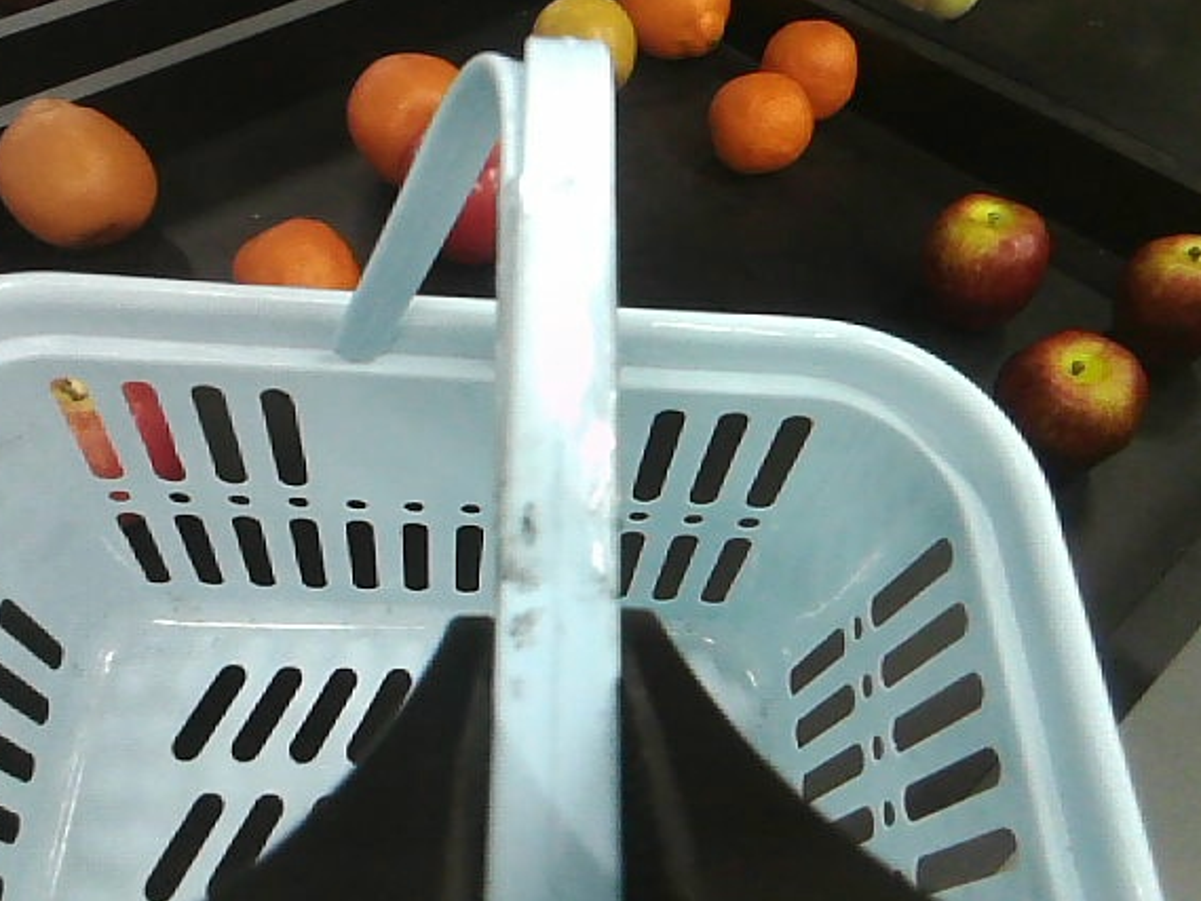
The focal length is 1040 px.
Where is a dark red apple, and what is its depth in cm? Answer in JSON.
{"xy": [1189, 288], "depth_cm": 61.1}
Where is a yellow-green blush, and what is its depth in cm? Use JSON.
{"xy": [988, 256], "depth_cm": 62.8}
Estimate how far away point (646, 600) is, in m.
0.34
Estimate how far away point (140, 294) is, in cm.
24.4
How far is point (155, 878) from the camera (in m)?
0.31
